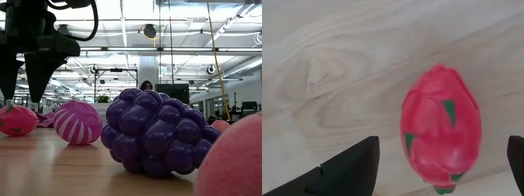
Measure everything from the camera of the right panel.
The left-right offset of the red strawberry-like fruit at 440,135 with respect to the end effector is 0.2cm to the left.
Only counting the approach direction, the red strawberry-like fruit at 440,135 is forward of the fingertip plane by 1.1cm.
